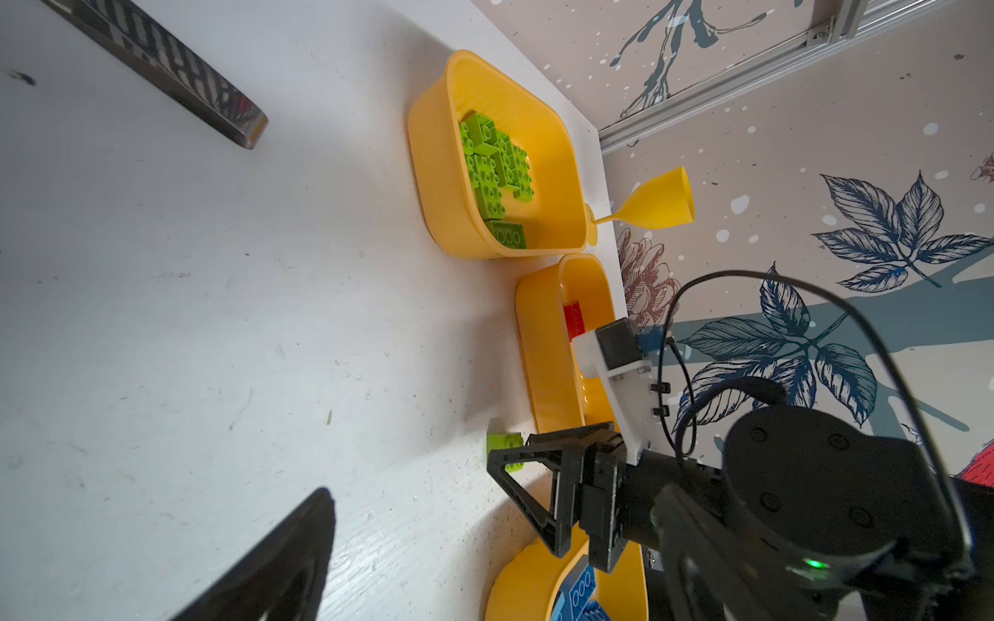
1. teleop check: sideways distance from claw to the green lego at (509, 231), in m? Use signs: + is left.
-0.021
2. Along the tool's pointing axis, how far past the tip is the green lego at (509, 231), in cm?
33.1
